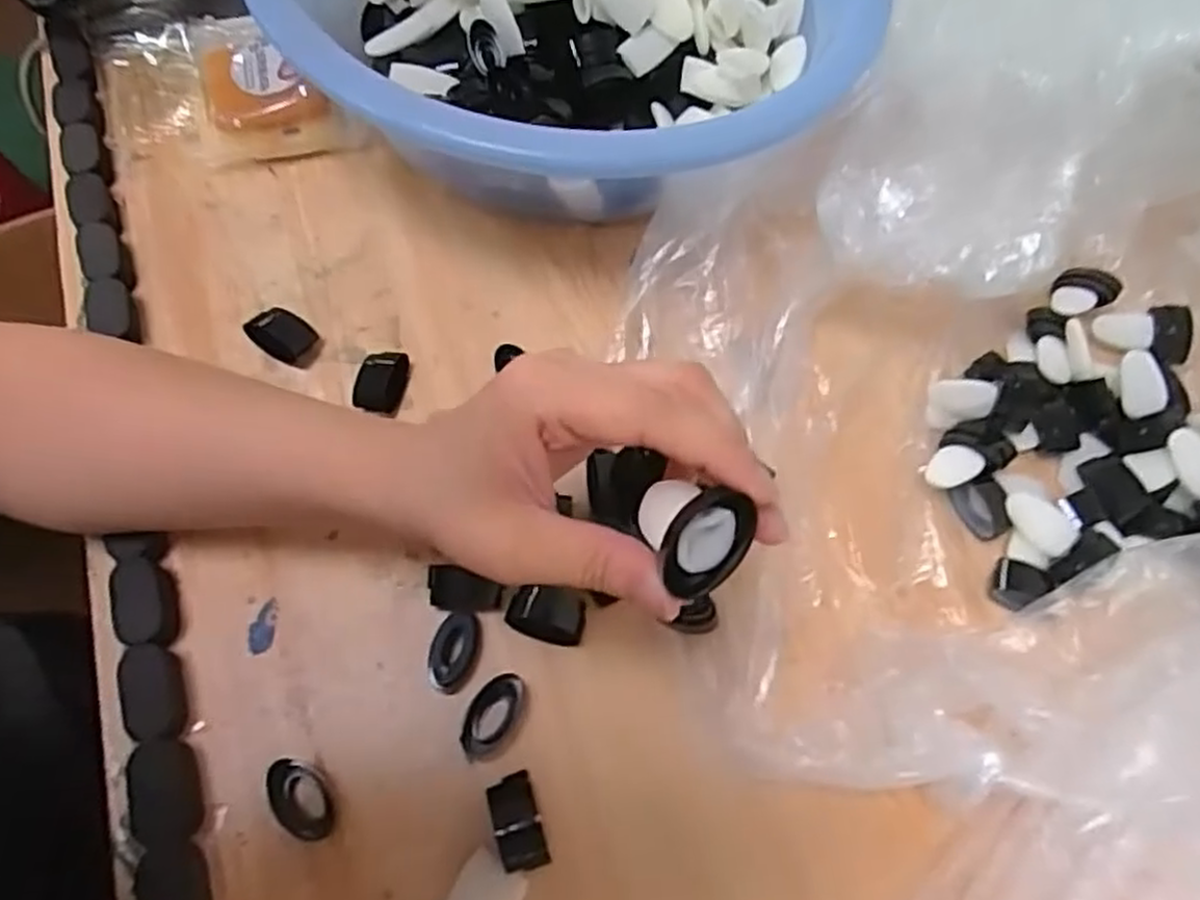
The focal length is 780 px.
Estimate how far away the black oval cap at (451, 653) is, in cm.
33.5
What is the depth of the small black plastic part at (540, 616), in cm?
34.2
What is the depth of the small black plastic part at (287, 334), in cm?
39.9
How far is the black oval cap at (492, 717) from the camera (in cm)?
32.1
